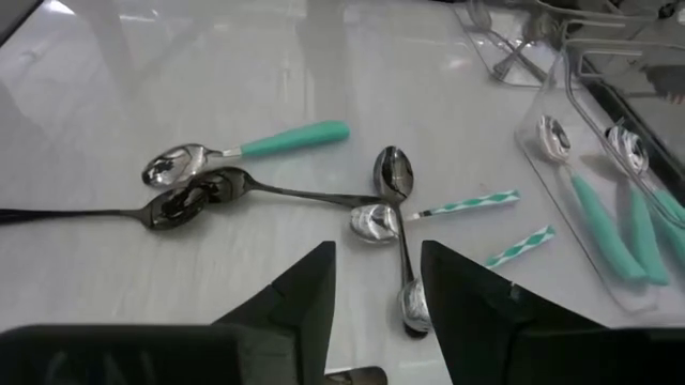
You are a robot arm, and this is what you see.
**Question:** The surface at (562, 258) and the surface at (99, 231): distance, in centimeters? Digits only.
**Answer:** 38.2

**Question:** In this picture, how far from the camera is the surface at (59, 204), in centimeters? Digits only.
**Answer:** 26.8

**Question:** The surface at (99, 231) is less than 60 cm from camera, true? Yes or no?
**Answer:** yes

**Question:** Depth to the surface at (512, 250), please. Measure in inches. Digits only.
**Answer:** 11.5

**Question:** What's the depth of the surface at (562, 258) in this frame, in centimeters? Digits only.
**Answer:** 30.4

